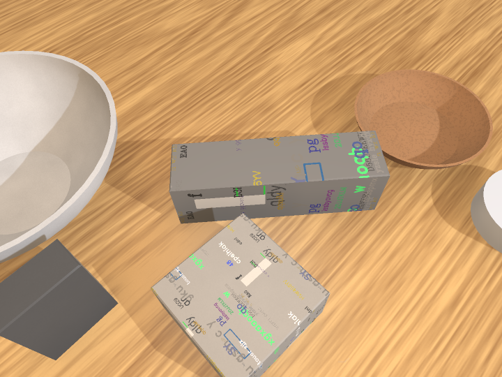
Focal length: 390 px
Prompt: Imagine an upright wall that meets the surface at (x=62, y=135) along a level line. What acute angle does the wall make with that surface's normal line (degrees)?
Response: 38°

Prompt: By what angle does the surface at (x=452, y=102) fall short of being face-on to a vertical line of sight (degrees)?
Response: 52°

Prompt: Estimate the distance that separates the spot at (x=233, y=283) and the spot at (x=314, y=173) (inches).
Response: 3.2 in

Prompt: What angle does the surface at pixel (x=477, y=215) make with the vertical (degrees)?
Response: 0°

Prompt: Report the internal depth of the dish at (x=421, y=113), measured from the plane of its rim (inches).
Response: 0.8 in

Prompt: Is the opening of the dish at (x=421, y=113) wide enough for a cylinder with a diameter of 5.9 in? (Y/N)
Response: N

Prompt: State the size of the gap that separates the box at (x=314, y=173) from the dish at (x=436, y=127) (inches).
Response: 0.2 in

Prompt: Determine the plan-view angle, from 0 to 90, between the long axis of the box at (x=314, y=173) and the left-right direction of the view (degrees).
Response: 4°

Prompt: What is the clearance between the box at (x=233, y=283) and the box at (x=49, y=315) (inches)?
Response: 1.1 in

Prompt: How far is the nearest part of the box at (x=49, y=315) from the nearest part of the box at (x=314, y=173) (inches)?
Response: 2.5 in

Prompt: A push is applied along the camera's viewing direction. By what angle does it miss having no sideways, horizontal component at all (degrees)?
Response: 34°

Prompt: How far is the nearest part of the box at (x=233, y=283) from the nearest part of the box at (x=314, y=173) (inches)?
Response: 0.6 in

